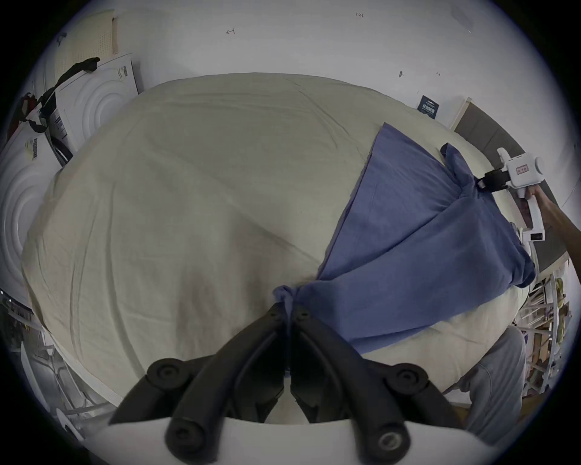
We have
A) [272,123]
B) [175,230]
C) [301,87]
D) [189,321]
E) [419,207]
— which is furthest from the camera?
[301,87]

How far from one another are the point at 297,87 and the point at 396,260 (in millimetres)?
549

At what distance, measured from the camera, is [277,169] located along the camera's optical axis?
17.7cm

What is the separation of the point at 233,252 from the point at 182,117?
0.313 m

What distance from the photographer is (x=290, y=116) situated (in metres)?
0.256

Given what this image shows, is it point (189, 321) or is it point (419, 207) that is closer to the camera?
point (189, 321)

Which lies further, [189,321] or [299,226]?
[299,226]

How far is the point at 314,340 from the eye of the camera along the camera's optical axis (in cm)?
7.0

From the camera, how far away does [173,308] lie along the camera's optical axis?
0.333 ft

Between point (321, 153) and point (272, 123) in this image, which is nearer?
point (321, 153)

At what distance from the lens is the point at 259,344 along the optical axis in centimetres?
6.9

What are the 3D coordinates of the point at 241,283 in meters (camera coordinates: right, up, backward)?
(-0.036, -0.037, -0.118)

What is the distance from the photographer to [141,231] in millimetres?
125

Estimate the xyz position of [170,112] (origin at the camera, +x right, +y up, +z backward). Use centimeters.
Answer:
(-27.1, 27.3, -26.1)

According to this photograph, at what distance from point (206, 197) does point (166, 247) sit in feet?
0.196

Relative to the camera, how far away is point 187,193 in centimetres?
15.1

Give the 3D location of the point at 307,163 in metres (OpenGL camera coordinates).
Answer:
(0.019, 0.082, -0.189)

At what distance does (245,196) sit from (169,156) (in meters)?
0.141

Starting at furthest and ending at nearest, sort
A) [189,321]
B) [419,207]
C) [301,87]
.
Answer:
[301,87], [419,207], [189,321]

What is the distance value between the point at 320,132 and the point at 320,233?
0.181 m

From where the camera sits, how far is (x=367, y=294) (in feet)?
0.433

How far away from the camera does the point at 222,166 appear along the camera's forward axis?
0.173 meters

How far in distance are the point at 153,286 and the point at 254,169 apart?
151mm
